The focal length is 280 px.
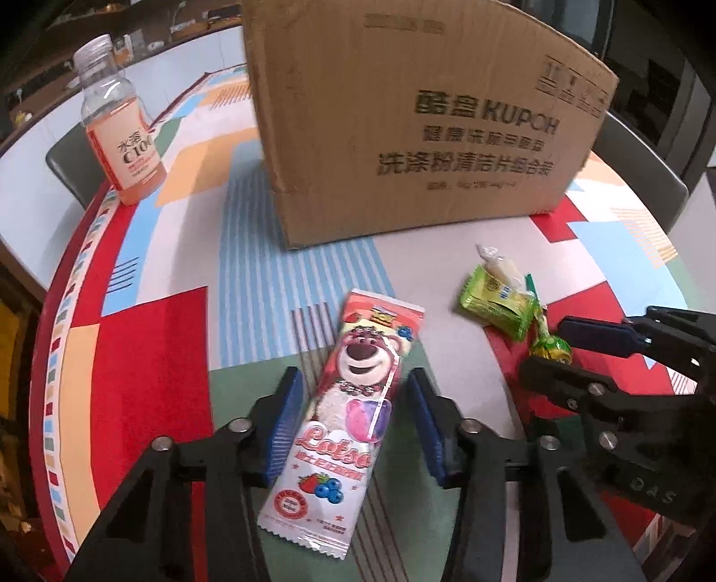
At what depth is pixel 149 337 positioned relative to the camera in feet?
0.44

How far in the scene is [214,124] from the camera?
11.45 inches

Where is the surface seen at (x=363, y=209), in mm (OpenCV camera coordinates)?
(5, -53, 146)

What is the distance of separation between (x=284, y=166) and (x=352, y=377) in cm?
9.8

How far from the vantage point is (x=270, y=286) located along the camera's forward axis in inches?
6.01

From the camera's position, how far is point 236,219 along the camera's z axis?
0.18 metres

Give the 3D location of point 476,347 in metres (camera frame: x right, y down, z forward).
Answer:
(0.065, 0.023, 0.135)

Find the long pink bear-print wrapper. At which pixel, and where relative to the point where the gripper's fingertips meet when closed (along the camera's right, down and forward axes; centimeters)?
(344, 403), offset (-0.4, 0.6, -2.1)

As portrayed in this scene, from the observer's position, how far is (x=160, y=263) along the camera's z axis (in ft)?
0.53

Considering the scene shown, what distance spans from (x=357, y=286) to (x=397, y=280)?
0.90 inches

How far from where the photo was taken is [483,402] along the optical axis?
0.12 meters

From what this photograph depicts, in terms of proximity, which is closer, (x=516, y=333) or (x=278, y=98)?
(x=278, y=98)

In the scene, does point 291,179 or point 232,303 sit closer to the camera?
point 291,179

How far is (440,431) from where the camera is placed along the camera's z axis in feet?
0.25

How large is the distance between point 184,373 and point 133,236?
0.15 meters

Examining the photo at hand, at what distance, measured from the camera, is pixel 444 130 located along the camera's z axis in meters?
0.11

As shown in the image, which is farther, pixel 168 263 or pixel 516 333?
pixel 168 263

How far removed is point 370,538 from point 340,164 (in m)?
0.17
